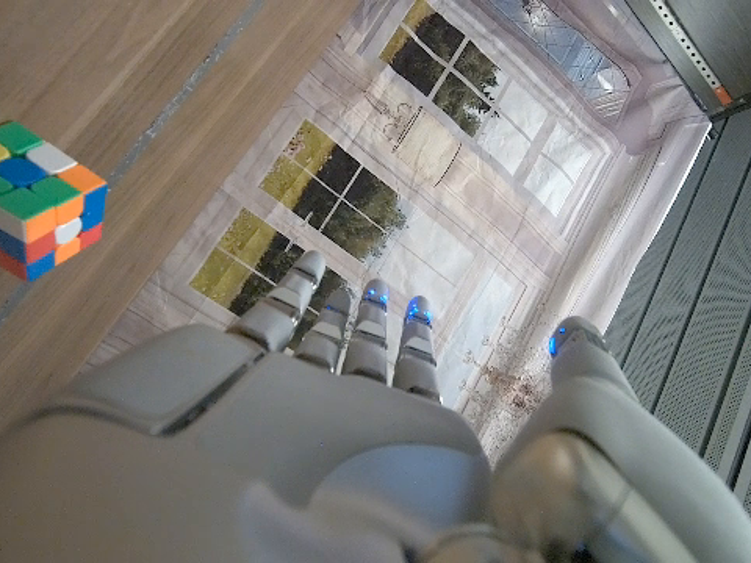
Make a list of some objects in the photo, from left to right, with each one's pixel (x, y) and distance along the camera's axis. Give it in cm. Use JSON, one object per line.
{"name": "printed window backdrop", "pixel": [251, 255], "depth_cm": 60.8}
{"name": "printed window backdrop", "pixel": [316, 179], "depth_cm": 64.5}
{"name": "printed window backdrop", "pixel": [426, 50], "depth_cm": 71.7}
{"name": "printed window backdrop", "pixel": [601, 82], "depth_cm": 83.4}
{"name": "gray perforated metal panel", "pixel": [628, 318], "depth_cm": 170.8}

